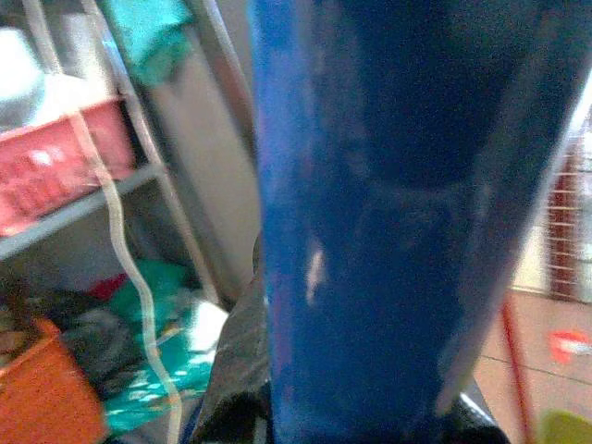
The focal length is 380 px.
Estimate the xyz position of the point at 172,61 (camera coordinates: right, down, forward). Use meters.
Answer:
(-0.201, -0.258, 0.596)

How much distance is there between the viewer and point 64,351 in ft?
1.942

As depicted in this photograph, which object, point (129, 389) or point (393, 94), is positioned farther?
point (129, 389)

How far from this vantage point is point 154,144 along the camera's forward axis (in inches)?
28.08

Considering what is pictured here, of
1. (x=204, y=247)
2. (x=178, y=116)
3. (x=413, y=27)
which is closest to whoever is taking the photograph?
(x=413, y=27)

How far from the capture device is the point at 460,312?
0.050 metres

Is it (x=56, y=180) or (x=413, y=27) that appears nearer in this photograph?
(x=413, y=27)

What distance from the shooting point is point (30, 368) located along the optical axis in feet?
1.816

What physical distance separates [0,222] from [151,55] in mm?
336

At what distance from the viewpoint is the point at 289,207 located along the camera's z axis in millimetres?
48

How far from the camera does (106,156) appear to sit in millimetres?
652

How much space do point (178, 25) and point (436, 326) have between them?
0.611 metres

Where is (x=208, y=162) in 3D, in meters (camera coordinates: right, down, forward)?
(-0.169, -0.114, 0.707)

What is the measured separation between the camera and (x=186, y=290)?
89.9cm

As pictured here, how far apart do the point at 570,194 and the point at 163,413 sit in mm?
1082

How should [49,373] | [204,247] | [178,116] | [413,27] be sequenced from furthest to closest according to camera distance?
1. [204,247]
2. [178,116]
3. [49,373]
4. [413,27]

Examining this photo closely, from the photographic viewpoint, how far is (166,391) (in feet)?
2.213

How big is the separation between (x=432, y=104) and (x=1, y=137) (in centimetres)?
66.2

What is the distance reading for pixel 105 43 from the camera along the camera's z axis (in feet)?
2.048

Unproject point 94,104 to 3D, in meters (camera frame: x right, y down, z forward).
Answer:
(-0.335, -0.194, 0.614)

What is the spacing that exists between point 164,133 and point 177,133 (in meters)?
0.040

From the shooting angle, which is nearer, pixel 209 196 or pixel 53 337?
pixel 53 337

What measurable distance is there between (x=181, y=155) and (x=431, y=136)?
2.491ft
